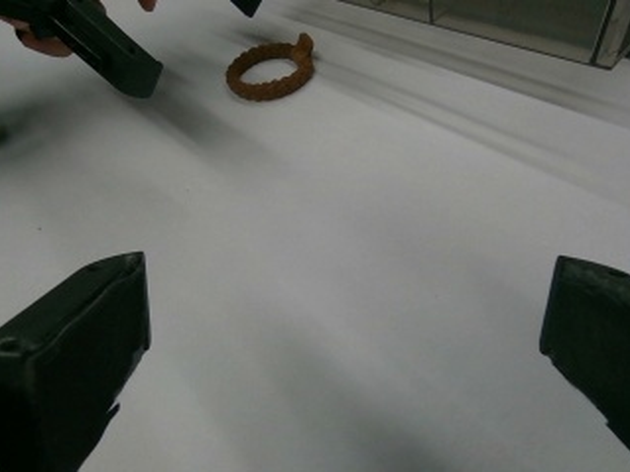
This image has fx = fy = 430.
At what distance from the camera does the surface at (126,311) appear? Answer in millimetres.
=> 68mm or so.
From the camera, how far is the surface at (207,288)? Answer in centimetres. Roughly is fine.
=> Close to 18cm.
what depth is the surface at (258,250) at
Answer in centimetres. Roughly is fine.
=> It's 19cm away.
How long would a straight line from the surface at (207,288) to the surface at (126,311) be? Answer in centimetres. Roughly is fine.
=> My estimate is 11cm.
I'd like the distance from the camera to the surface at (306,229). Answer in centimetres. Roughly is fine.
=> 19cm, roughly.
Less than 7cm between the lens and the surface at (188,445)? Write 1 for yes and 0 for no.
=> 0
